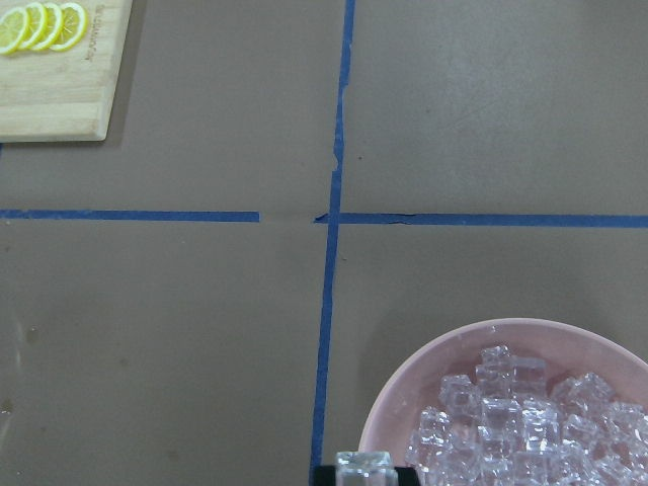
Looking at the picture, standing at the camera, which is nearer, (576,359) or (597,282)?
(576,359)

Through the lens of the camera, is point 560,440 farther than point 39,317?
No

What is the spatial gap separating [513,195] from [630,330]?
137 mm

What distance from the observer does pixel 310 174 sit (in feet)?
1.460

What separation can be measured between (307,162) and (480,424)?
26.9cm

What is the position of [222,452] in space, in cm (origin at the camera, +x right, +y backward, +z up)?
(-9.0, -40.9, -18.4)

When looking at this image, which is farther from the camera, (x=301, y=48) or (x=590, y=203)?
(x=301, y=48)

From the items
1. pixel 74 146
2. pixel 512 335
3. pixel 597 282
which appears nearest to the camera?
pixel 512 335

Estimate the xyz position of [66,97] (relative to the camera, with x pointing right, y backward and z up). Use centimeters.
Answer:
(-28.1, -50.7, 15.6)

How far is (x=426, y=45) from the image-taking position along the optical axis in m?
0.446

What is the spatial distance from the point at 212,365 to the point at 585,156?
37.3cm

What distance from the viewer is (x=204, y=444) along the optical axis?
0.413m

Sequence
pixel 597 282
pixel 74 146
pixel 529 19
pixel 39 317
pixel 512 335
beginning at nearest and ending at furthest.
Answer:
pixel 512 335 < pixel 597 282 < pixel 529 19 < pixel 39 317 < pixel 74 146

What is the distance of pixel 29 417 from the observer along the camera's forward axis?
45.5cm

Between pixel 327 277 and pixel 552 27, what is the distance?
30.5 centimetres

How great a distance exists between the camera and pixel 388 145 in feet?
1.424

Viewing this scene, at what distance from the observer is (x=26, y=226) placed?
0.504 metres

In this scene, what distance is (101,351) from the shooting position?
453mm

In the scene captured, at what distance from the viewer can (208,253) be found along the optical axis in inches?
17.75

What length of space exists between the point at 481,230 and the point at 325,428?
0.701 feet

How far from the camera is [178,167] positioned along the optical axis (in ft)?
1.568

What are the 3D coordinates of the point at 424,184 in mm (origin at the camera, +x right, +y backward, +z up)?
(89, -419, 51)

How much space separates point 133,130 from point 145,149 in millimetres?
29
